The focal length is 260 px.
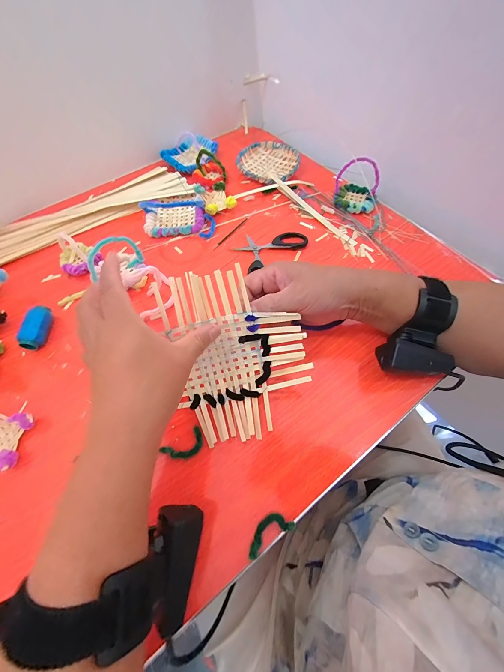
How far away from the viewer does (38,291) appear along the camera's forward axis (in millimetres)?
364

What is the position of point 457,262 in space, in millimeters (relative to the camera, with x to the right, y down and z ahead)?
(295, -105, 375)

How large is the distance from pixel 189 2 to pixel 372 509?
0.789m

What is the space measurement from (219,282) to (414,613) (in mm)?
268

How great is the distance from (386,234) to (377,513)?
1.204 ft

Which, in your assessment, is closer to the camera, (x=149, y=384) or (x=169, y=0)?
(x=149, y=384)

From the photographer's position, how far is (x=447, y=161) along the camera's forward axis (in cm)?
35.5

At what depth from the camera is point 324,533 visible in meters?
0.326

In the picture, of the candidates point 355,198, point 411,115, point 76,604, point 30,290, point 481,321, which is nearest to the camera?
point 76,604

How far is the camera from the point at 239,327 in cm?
26.5

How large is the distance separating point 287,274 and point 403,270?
209mm

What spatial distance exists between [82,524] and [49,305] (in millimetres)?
320

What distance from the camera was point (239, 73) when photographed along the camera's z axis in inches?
19.59

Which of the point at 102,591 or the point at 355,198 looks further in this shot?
the point at 355,198

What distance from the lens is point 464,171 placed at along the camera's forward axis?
0.366 metres

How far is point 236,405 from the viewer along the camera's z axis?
0.266 m

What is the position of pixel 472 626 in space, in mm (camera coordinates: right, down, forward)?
(121, 160, 142)

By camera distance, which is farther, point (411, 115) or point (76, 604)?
point (411, 115)

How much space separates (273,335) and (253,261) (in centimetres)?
15.8

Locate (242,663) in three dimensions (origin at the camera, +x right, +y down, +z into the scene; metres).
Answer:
(-0.012, 0.408, 0.320)

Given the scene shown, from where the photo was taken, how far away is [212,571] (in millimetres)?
215

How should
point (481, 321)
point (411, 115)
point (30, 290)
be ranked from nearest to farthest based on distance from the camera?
1. point (481, 321)
2. point (411, 115)
3. point (30, 290)

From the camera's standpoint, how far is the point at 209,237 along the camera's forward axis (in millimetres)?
406
